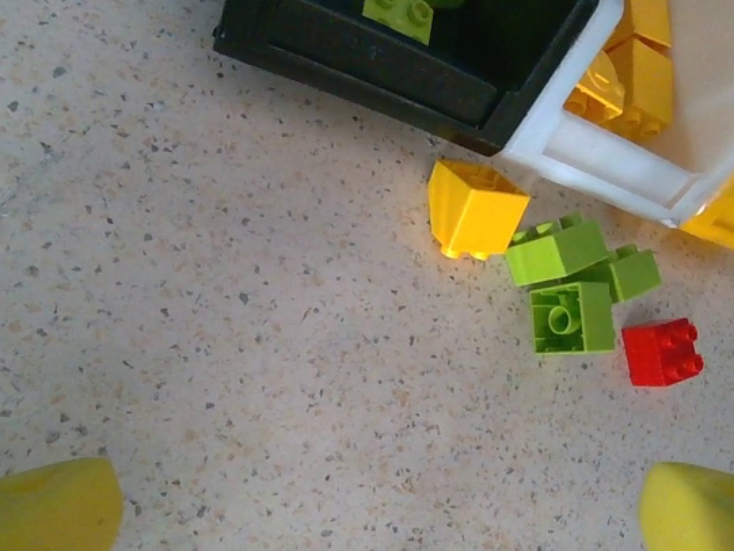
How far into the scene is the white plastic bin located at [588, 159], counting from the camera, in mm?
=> about 235 millimeters
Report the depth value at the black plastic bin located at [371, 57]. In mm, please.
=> about 189 millimeters
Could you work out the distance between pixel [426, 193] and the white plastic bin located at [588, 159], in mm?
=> about 73 millimeters
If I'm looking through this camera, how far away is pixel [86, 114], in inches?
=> about 7.1 inches
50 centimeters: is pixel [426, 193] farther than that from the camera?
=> no
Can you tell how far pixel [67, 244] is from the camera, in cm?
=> about 17.0 centimeters
